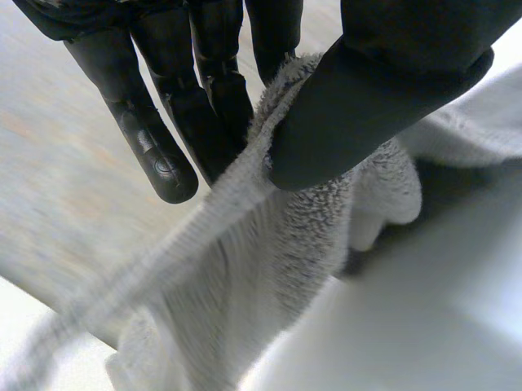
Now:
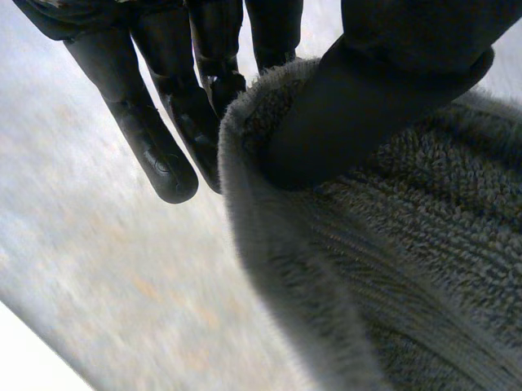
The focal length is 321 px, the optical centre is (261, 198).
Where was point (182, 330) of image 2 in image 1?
[68, 172]
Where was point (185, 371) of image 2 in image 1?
[78, 220]
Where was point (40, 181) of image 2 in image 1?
out of view
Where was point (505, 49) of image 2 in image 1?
out of view
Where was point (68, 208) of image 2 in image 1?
out of view
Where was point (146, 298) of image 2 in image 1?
[14, 135]
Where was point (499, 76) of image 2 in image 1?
out of view
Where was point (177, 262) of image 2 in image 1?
[50, 87]
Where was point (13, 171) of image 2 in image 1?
out of view
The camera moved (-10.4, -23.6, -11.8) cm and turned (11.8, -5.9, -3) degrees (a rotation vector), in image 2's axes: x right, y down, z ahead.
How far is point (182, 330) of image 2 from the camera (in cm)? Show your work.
Match in image 1: (68, 172)
Lens distortion: small
With the camera's turn undone = (68, 172) rotated by (-11.8, 5.9, 3) degrees = (110, 229)
Parallax in y = 229 - 330 = -101 px
Pixels from centre = 229 - 198 = 31 px
Depth = (focal length * move down - pixels from centre * move ahead) / parallax = (321 * (-23.6) - 31 * (-11.8)) / (-101) = (-7575.6 - (-365.8)) / (-101) = -7209.8 / (-101) = 71.4 cm
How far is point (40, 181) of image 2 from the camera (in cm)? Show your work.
Match in image 1: out of view, so can't triangulate
Depth ≈ 75.0 cm
